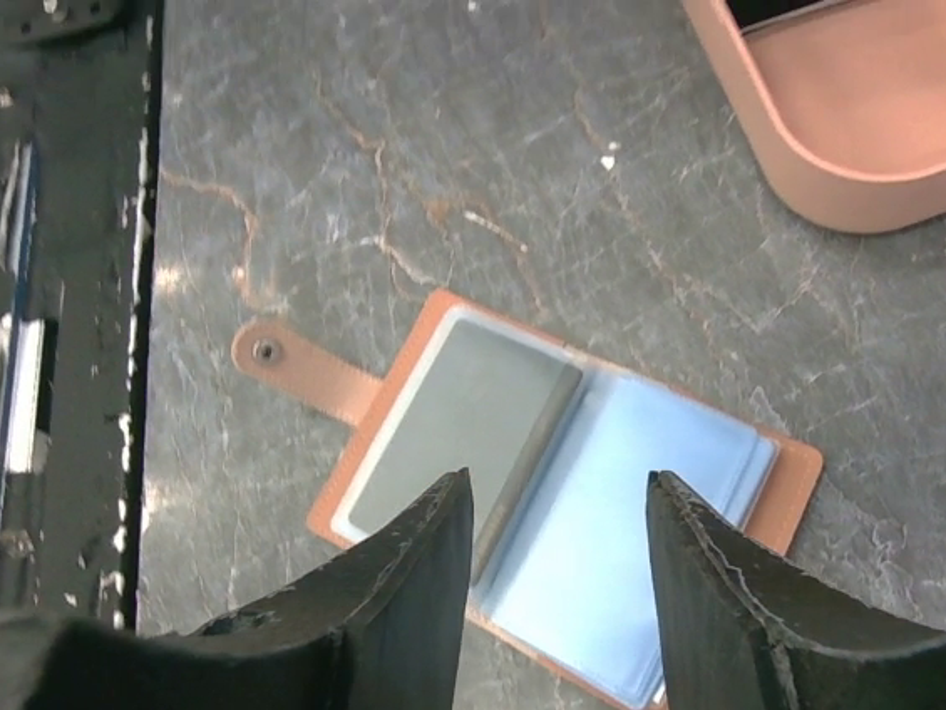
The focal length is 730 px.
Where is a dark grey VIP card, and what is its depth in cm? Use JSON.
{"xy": [498, 392], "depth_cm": 26.1}
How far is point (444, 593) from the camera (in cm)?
10.7
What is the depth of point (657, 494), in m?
0.13
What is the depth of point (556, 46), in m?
0.32
